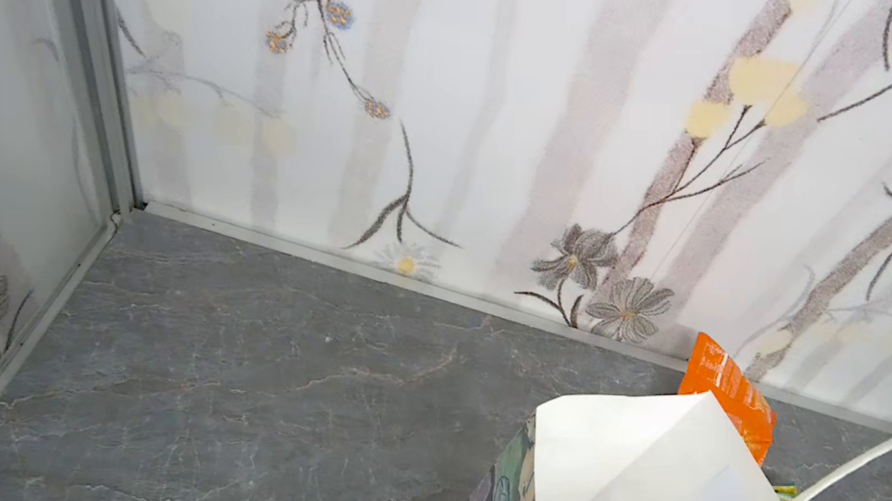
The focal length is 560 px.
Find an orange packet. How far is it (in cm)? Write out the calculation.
Pixel: (714, 374)
Edges: (689, 360), (772, 434)
Size in the image = √((772 − 689)² + (434 − 360)²) = 111 px
Actual size ≈ 13.5 cm
Distance = focal length × actual size ÷ size in the image = 560 × 13.5 ÷ 111 = 68.1 cm
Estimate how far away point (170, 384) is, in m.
0.48
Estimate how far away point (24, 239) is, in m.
0.50
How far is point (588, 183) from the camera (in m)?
0.58
